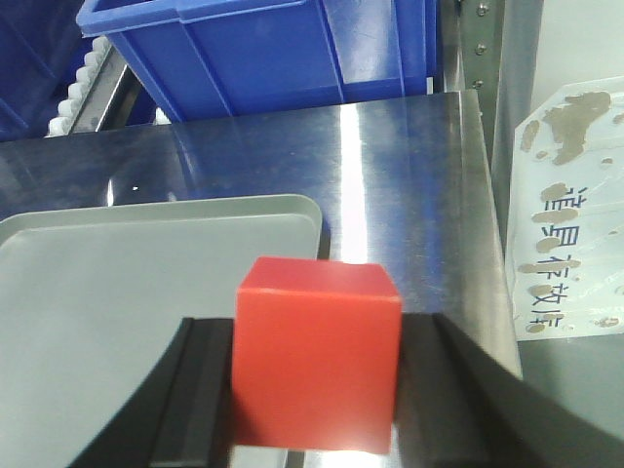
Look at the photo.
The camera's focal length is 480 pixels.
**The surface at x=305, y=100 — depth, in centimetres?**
54.4

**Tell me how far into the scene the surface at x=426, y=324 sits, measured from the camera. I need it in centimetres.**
10.6

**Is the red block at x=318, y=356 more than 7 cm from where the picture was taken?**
Yep

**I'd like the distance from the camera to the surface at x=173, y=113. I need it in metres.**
0.577

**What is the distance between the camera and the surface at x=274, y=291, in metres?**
0.097

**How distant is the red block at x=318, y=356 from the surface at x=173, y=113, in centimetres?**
52.9

